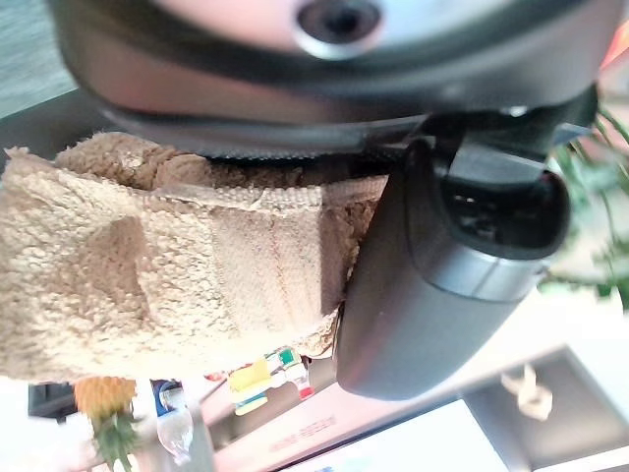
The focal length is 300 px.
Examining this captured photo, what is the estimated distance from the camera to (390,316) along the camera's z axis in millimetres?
70

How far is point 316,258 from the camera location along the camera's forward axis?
2.92 inches

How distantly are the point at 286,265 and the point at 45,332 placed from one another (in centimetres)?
6.0

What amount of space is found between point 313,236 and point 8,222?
0.072 metres

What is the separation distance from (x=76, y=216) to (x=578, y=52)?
0.341ft

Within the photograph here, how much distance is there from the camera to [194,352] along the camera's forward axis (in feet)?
0.242

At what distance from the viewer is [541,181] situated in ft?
0.198

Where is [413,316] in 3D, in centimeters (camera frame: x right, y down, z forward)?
(1.8, 1.5, 6.6)

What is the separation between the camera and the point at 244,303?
0.239ft

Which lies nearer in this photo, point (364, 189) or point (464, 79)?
point (464, 79)

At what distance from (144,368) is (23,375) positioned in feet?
0.101

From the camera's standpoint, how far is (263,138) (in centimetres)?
6.0

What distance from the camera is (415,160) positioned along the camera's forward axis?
0.199ft

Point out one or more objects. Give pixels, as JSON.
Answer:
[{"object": "cloth", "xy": [148, 285]}]

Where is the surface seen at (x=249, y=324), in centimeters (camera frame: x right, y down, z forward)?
(-2.0, 1.9, 7.5)

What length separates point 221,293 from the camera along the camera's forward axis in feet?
0.234

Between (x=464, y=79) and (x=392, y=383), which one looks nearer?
(x=464, y=79)
